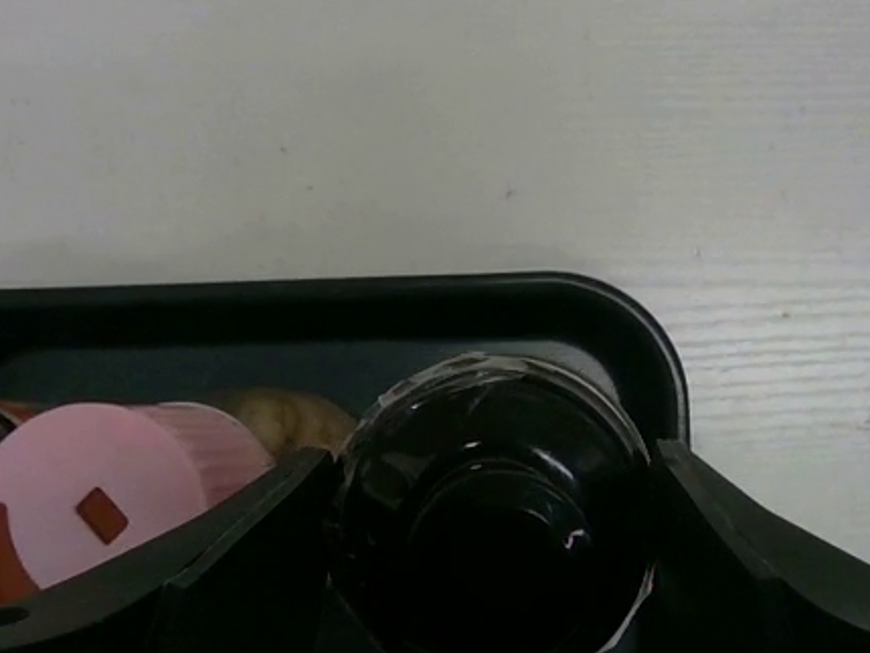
Seen from the wrist camera, the pink-capped bottle seen at (81, 498) is offset from the fingertips by 7.3 cm left.
In this image, the depth of the pink-capped bottle seen at (81, 498) is roughly 14.1 cm.
